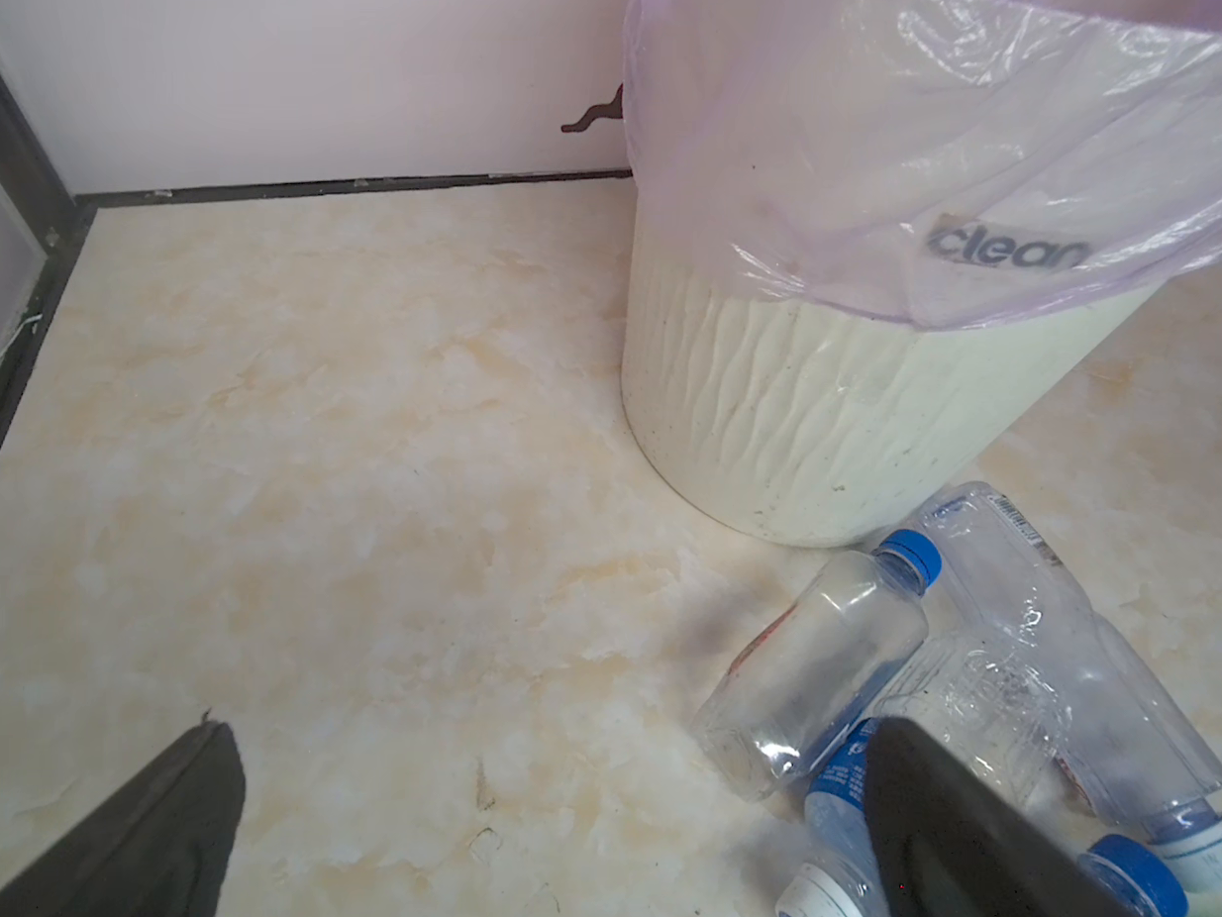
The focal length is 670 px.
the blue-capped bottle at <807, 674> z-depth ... 31.0 cm
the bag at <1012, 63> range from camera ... 16.9 cm
